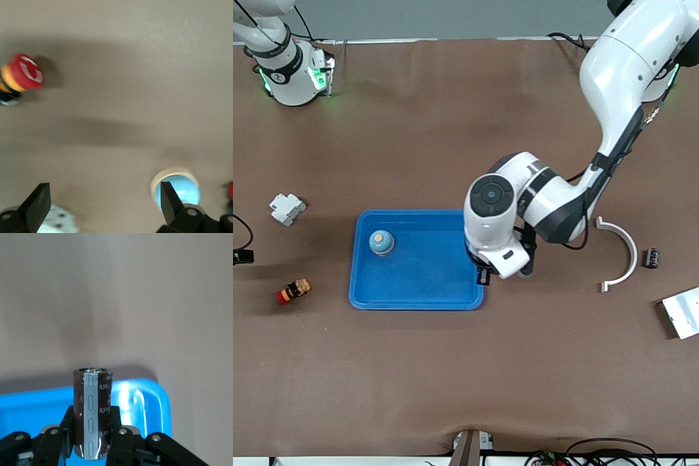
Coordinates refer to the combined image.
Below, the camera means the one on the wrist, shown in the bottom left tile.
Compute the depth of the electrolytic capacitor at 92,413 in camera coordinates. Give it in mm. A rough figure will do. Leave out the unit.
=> 129
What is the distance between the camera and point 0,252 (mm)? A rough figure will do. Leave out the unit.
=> 218
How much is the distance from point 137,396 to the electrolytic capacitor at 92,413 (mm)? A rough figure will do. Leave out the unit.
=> 139
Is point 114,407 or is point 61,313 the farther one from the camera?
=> point 61,313
